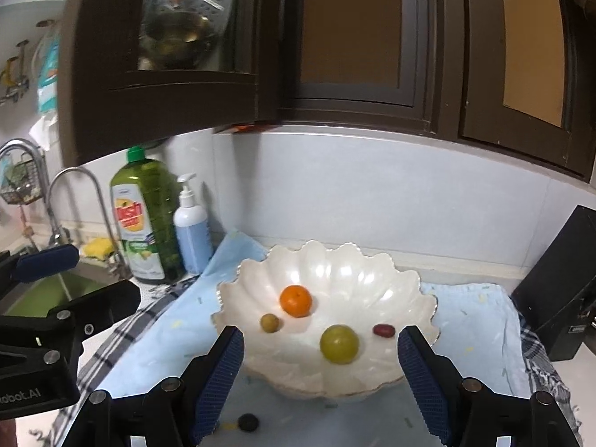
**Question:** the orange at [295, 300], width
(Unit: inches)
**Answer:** 1.8 in

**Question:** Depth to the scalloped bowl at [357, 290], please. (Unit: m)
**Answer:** 0.433 m

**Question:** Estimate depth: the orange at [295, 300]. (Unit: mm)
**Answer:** 380 mm

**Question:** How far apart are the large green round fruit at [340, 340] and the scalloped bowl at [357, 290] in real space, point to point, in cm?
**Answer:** 13.5 cm

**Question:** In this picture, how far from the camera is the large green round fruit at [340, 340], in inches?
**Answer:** 12.2 in

